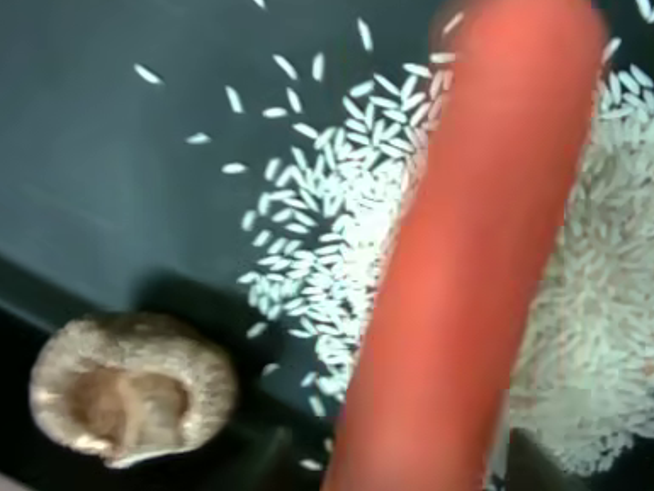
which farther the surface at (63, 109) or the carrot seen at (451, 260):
the surface at (63, 109)
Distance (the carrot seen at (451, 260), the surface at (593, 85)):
5 cm
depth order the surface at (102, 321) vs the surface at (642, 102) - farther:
the surface at (102, 321)
